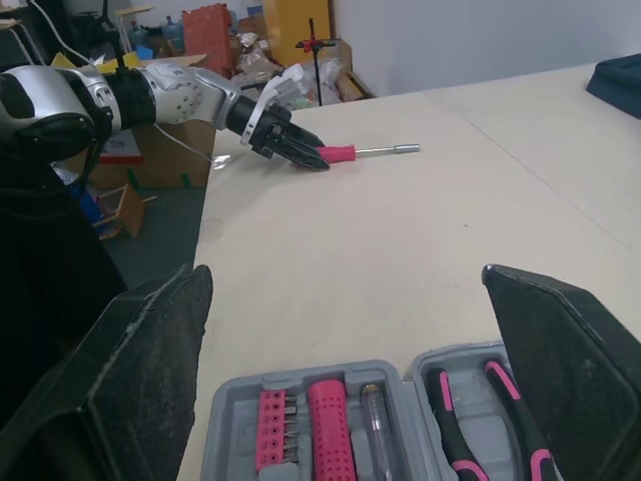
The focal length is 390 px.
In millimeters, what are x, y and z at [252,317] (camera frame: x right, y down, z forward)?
(-56, 63, 329)

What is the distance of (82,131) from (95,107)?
3.9 centimetres

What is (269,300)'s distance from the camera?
343 mm

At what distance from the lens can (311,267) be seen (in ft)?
1.222

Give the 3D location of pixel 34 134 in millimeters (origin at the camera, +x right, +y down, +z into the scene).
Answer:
(-242, -90, 332)

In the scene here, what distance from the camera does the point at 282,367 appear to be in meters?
0.285

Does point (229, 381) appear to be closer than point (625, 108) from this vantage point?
Yes

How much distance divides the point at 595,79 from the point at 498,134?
0.237m

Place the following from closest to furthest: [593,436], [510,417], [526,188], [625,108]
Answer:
1. [593,436]
2. [510,417]
3. [526,188]
4. [625,108]

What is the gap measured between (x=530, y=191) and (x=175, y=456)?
0.456 meters

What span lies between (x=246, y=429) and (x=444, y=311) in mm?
171

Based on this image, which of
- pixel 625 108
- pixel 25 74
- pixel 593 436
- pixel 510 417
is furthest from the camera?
pixel 625 108

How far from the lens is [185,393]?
0.078 metres

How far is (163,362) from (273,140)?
44.9 cm

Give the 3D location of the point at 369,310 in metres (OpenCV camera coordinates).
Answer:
(0.040, 0.056, 0.322)

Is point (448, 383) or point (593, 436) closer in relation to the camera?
point (593, 436)

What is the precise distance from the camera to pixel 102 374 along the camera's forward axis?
5.5 cm

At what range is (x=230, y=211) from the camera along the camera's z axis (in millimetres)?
461

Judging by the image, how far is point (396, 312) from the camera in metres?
0.317

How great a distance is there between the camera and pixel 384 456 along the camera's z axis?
0.720 feet

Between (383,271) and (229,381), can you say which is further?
(383,271)

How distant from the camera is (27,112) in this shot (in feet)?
1.083

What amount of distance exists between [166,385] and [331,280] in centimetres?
28.8
